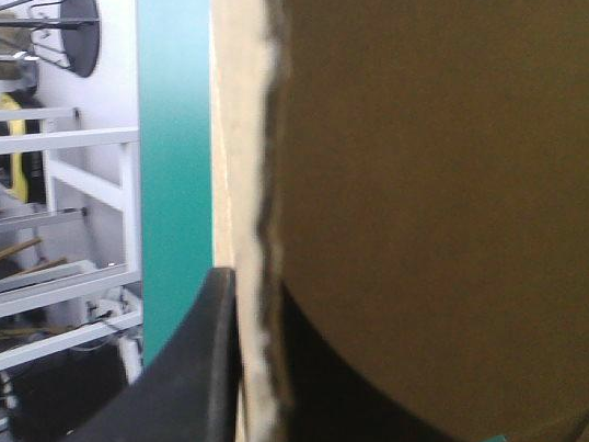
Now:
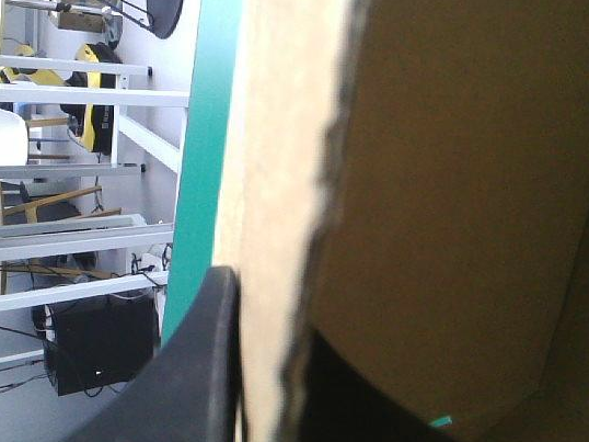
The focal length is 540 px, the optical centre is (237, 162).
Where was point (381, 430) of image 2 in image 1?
on the gripper
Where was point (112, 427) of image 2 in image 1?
on the gripper
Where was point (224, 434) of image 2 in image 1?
on the gripper
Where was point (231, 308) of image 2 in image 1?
on the gripper
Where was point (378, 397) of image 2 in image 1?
on the gripper
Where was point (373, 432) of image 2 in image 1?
on the gripper
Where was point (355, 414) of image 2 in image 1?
on the gripper
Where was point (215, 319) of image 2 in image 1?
on the gripper
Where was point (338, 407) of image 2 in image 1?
on the gripper
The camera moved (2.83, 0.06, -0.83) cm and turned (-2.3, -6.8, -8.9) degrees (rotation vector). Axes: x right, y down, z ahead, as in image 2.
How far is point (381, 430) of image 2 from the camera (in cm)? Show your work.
Match in image 1: it moves with the camera, so can't triangulate
Estimated depth ≈ 6.1 cm
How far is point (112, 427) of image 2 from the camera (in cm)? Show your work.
Match in image 1: it moves with the camera, so can't triangulate
Estimated depth ≈ 6.3 cm
